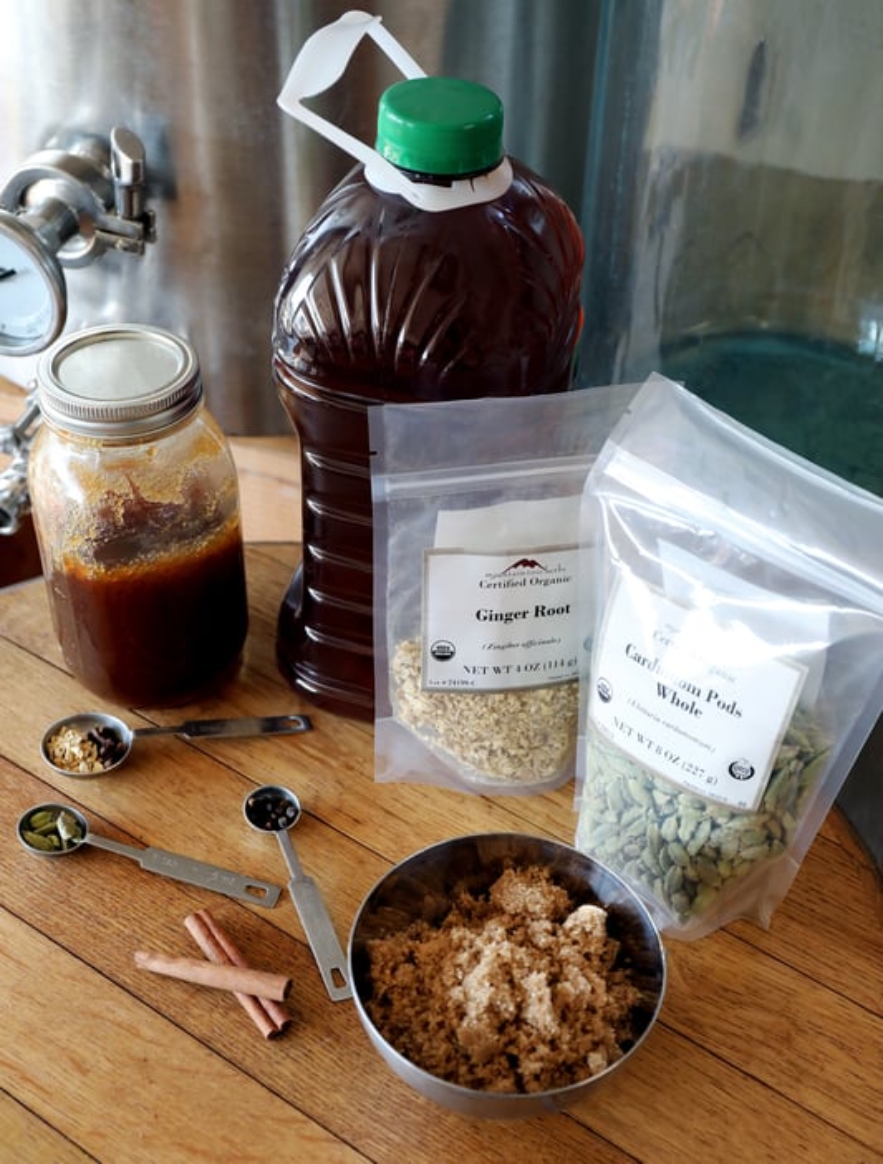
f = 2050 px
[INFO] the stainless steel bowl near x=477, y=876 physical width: 11.7 cm.
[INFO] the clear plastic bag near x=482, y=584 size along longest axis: 16.7 cm.
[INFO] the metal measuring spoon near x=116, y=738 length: 12.4 cm.
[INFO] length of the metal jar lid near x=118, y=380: 6.9 cm.
